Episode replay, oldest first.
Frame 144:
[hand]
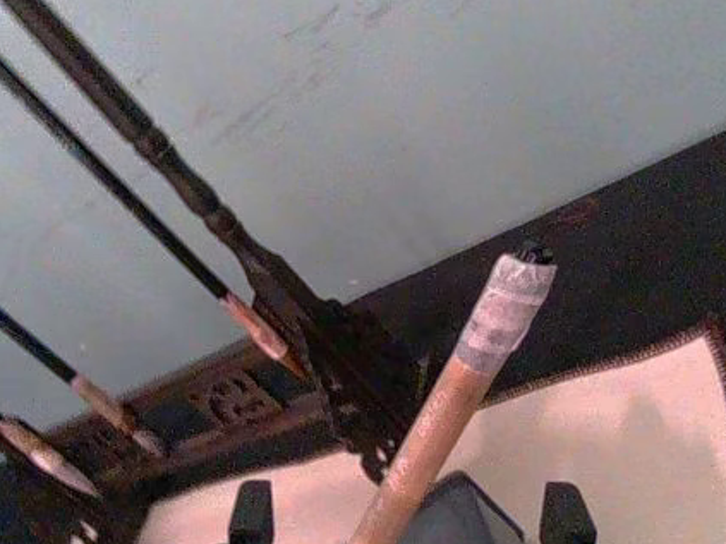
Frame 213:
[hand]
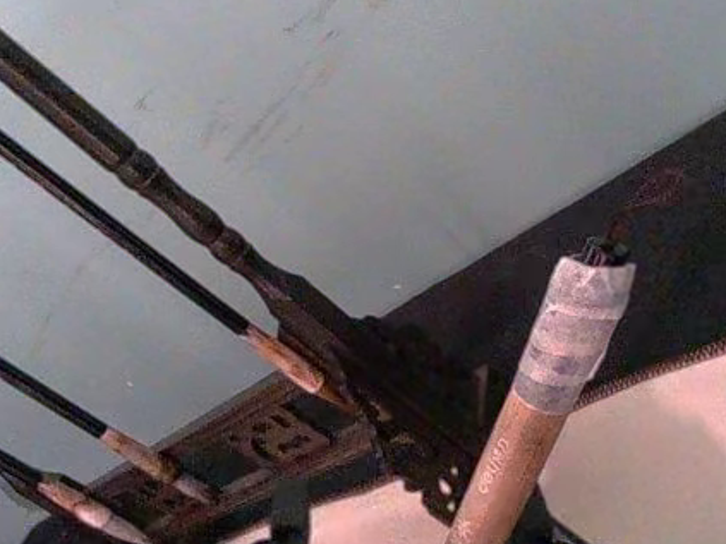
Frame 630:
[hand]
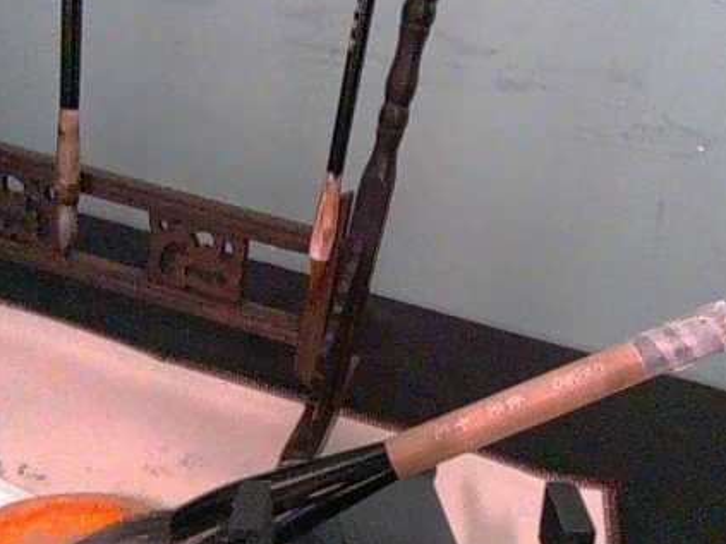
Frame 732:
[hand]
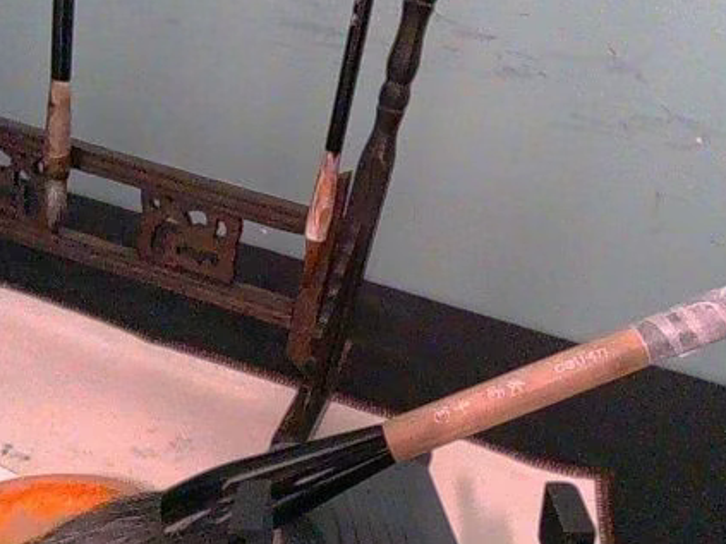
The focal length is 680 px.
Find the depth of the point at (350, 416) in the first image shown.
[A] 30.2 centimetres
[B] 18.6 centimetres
[A] 30.2 centimetres
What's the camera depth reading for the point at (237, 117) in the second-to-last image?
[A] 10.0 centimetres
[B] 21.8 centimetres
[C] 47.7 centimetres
[C] 47.7 centimetres
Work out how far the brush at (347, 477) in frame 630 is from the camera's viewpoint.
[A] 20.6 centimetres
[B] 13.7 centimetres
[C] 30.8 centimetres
[A] 20.6 centimetres
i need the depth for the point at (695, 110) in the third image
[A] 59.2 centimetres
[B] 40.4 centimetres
[B] 40.4 centimetres
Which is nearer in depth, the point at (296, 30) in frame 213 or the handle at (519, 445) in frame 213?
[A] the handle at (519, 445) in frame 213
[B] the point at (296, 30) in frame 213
[A] the handle at (519, 445) in frame 213
